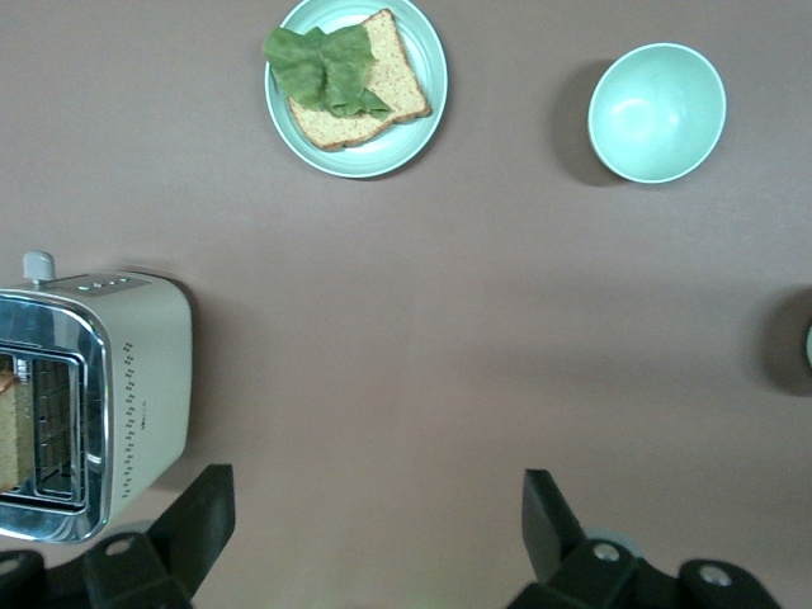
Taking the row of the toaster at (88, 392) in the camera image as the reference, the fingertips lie below it.
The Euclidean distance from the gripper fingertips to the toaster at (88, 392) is 16 inches.
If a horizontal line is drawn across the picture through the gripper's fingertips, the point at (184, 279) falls above it.
